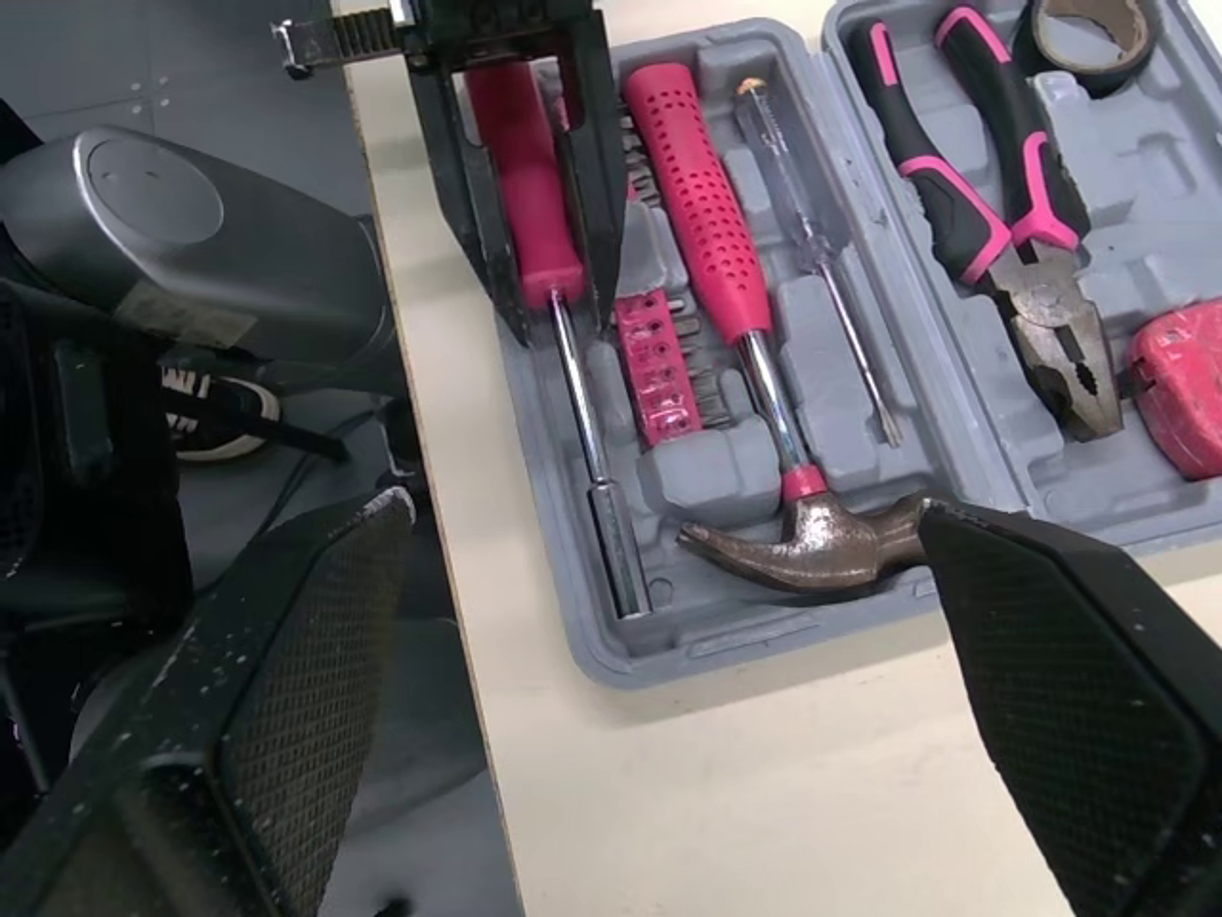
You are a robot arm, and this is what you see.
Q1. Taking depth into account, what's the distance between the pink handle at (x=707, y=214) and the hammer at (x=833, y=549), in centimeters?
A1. I get 10.8 centimeters.

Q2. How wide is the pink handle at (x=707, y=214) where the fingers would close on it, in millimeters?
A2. Close to 20 millimeters.

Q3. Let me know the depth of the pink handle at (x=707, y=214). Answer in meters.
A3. Close to 0.228 meters.

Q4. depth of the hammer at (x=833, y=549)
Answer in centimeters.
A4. The camera is 19.9 centimeters from the hammer at (x=833, y=549).

